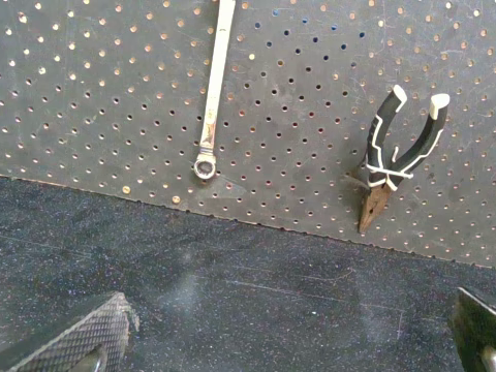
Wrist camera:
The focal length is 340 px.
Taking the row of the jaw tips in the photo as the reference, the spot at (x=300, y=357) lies below it.
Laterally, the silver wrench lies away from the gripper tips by 0.09 m to the left.
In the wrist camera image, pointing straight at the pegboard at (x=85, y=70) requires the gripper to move up.
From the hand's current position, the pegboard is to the left.
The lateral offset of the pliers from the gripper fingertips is 0.09 m to the right.
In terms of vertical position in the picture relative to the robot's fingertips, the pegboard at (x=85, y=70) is further up.
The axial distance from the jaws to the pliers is 0.22 m.
